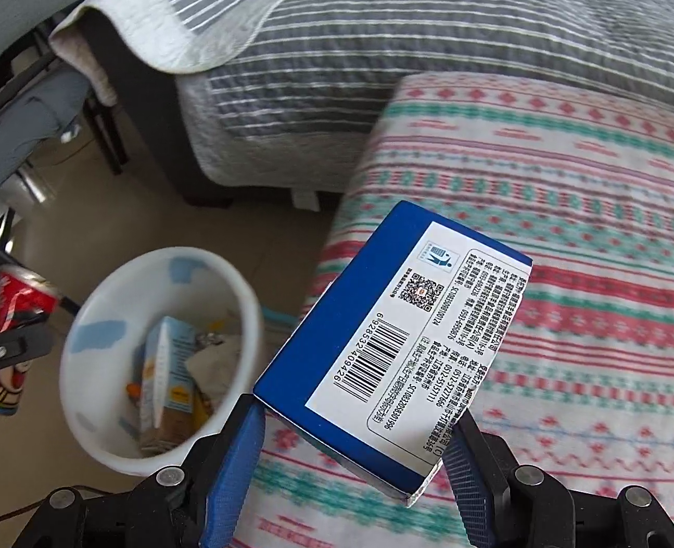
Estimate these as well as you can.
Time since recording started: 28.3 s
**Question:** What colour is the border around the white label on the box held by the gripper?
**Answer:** The border around the label is blue.

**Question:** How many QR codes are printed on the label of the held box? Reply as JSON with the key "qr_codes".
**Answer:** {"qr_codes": 1}

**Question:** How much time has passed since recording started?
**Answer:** 28.3 seconds have passed since recording started.

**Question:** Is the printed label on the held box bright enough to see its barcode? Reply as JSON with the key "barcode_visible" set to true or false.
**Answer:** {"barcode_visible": true}

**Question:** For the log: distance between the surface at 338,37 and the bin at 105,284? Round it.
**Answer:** 0.34 m.

